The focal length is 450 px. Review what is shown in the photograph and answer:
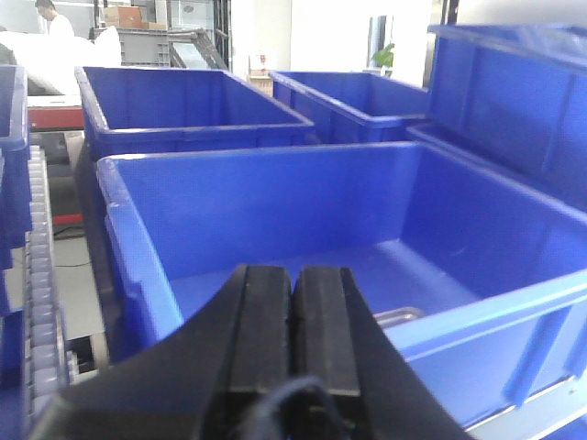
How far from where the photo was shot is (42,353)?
46.9cm

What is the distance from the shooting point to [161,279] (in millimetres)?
317

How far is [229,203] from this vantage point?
1.922 feet

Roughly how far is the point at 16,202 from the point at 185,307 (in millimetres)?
243

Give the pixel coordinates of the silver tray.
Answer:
[401,315]

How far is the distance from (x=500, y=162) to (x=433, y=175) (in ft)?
0.38

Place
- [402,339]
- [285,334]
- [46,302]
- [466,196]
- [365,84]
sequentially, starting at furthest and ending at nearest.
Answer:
1. [365,84]
2. [466,196]
3. [46,302]
4. [402,339]
5. [285,334]

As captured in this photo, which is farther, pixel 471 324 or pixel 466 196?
pixel 466 196

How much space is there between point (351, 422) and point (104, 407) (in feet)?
0.12

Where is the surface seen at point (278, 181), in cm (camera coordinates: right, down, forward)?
(-0.6, -2.3, 61.3)

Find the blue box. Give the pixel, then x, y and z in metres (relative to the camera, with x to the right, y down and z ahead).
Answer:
(276, 196), at (-0.009, -0.003, 0.621)

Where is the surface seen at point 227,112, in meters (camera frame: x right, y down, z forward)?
(-0.134, -0.212, 1.104)

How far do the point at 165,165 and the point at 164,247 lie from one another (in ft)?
0.35

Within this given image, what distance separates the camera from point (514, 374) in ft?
1.35

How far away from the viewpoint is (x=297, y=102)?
1.01 metres

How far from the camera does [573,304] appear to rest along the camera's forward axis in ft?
1.25

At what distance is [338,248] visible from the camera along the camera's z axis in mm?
705

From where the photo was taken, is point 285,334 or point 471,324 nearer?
point 285,334

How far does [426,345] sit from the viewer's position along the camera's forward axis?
0.28 m
